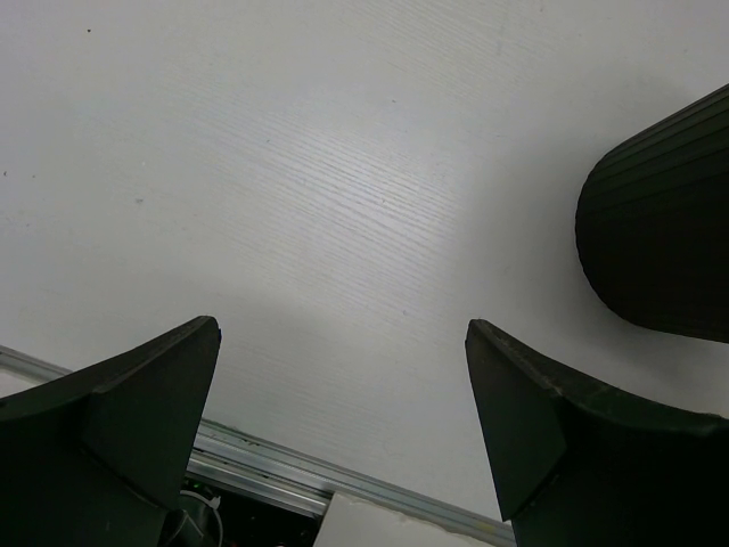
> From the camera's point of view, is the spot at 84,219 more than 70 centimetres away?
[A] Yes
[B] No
[B] No
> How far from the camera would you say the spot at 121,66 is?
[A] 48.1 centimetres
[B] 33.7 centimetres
[B] 33.7 centimetres
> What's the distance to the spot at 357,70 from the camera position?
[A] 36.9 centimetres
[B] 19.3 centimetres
[A] 36.9 centimetres
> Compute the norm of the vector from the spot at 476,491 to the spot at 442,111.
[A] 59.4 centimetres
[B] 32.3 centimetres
[B] 32.3 centimetres
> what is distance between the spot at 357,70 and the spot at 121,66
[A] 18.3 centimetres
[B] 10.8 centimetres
[A] 18.3 centimetres
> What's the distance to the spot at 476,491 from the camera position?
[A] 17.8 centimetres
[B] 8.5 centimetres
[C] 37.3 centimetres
[C] 37.3 centimetres
